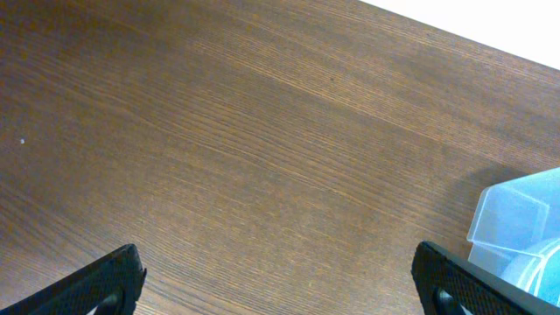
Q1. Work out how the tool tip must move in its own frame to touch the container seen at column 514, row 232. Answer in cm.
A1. Right 25.4 cm, down 13.5 cm, forward 16.9 cm.

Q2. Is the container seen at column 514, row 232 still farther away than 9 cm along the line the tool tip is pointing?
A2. Yes.

